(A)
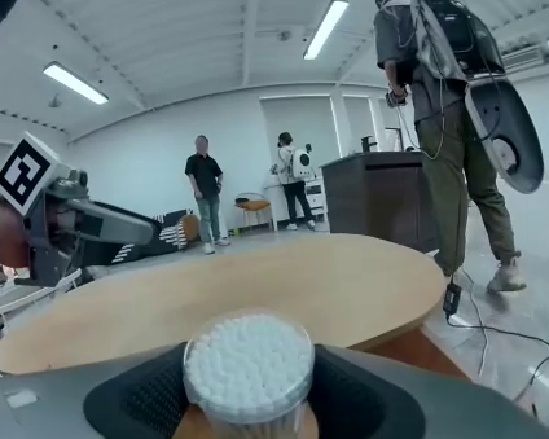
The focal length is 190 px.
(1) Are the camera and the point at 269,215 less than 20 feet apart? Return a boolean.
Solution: True
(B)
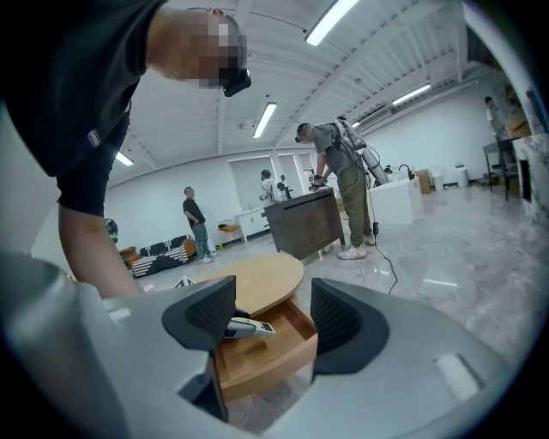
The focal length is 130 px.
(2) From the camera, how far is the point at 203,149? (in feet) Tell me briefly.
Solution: 10.6 feet.
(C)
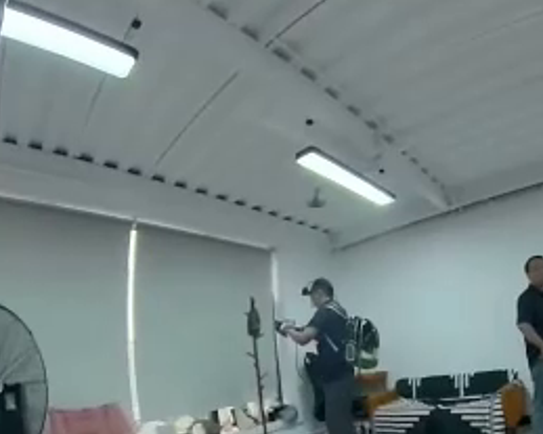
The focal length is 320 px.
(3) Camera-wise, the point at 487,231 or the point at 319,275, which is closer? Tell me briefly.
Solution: The point at 487,231 is closer to the camera.
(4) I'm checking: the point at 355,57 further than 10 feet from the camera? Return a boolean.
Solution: False
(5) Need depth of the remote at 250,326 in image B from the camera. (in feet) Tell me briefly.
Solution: About 0.8 feet.
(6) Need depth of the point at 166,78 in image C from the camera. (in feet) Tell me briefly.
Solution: About 7.7 feet from the camera.
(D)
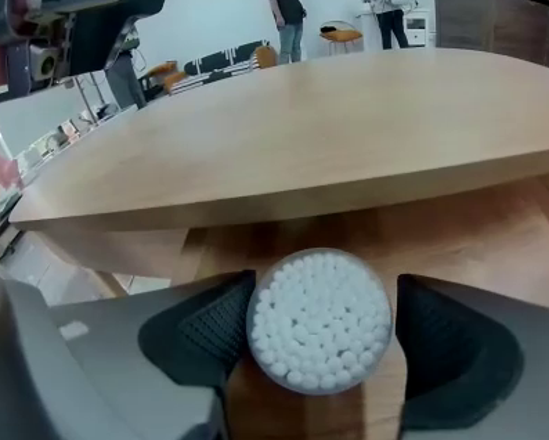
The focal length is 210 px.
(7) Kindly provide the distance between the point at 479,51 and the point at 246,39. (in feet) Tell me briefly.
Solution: I get 11.6 feet.
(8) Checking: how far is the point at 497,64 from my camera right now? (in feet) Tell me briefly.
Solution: Depth: 0.4 feet.
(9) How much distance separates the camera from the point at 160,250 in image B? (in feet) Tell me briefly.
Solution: Close to 9.2 feet.
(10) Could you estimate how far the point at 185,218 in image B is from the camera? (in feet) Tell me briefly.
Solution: It's about 10.5 feet away.
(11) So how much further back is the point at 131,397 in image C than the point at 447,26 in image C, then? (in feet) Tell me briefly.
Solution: 3.7 feet behind.
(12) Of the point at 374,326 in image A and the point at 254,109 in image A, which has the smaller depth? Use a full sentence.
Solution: The closer one is the point at 374,326 in image A.
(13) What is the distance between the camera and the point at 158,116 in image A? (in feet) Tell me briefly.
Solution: I'd estimate 10.5 feet.
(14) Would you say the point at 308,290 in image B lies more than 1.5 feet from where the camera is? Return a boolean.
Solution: True
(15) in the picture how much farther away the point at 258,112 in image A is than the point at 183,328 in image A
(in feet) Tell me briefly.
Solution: Something like 11.0 feet.
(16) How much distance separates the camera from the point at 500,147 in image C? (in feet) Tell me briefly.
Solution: It's about 8.5 feet away.
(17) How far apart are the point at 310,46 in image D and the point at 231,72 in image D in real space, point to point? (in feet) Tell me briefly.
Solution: Roughly 4.3 feet in a straight line.
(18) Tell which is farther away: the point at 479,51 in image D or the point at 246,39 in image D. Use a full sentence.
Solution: The more distant is the point at 246,39 in image D.
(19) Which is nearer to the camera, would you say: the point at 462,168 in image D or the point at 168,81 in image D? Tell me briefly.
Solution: The point at 462,168 in image D is nearer.
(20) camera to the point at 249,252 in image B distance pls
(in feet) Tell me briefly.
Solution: Roughly 8.0 feet.
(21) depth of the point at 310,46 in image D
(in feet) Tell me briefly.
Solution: I'd estimate 8.1 feet.
